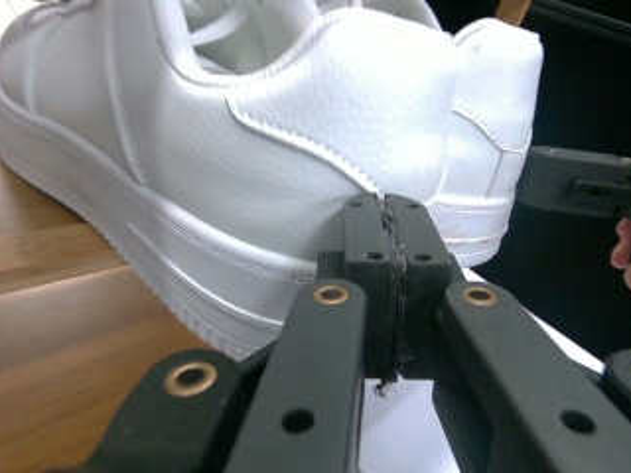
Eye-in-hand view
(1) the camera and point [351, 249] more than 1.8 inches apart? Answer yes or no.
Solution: Yes
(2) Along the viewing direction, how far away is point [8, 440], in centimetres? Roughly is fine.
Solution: 28 centimetres
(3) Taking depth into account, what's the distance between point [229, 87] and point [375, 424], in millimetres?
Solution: 326 millimetres
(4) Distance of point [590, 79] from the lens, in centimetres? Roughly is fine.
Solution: 105 centimetres
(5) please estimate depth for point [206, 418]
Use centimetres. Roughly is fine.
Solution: 5 centimetres
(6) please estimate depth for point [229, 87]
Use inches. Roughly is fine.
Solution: 4 inches
